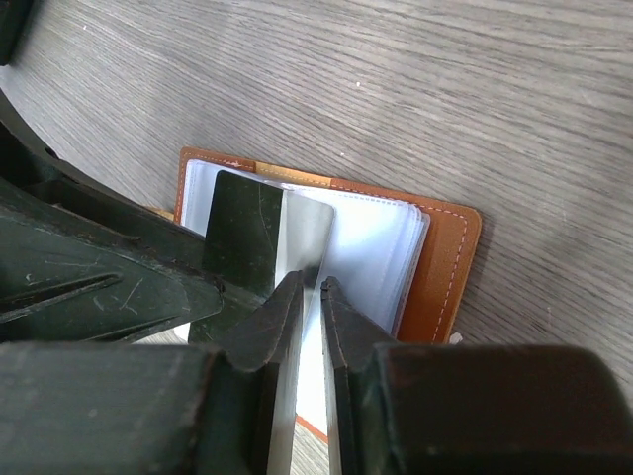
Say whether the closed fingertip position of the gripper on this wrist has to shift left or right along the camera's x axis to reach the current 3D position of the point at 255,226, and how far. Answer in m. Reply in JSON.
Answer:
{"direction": "left", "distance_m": 0.022}

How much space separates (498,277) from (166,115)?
0.190m

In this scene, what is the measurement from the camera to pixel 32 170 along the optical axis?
5.72 inches

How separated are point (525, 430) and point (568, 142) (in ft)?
0.322

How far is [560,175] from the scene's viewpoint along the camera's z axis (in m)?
0.105

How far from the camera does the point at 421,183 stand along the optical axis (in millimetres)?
129

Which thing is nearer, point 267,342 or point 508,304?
point 267,342

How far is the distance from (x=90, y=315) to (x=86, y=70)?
0.225m

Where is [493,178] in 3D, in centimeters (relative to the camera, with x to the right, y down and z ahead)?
(5.2, -1.8, 11.6)

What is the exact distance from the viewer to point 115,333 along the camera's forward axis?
132 mm

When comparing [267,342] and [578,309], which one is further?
[578,309]

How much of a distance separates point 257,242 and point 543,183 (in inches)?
3.98

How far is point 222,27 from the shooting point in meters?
0.184

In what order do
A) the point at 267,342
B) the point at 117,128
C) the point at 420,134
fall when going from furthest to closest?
the point at 117,128
the point at 420,134
the point at 267,342

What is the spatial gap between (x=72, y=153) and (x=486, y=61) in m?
0.306

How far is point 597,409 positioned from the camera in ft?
0.101

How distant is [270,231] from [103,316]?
0.065m

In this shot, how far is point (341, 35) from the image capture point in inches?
5.66

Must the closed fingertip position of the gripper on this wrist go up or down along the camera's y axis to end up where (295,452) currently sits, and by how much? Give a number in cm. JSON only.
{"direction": "down", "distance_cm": 8.1}

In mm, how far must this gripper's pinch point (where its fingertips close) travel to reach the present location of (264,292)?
20

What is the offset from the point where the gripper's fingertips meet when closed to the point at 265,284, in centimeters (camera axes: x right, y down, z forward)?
(-1.8, 0.1, 0.6)

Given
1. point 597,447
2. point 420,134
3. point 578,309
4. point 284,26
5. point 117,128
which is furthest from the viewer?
point 117,128

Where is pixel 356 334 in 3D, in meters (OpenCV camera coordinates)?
(0.009, 0.022, 0.087)

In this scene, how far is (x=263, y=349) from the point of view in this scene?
77 millimetres

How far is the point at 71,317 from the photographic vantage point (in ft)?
0.412

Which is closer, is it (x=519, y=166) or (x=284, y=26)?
(x=519, y=166)

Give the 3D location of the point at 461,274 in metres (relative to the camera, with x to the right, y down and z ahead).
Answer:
(0.045, 0.012, 0.121)
